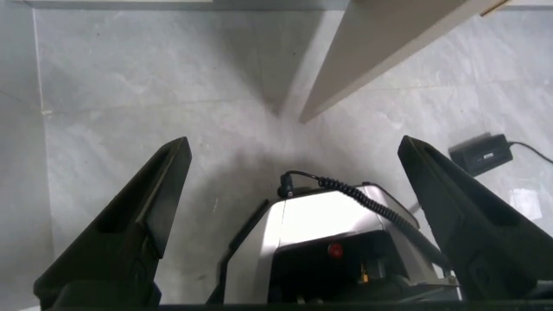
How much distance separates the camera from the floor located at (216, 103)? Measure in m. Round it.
roughly 0.79 metres
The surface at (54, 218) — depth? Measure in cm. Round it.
roughly 68 centimetres
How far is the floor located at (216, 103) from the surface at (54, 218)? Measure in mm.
roughly 487 millimetres
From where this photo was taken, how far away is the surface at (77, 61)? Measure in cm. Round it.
roughly 71 centimetres
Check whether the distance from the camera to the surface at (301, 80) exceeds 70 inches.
no
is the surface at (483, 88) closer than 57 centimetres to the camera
no
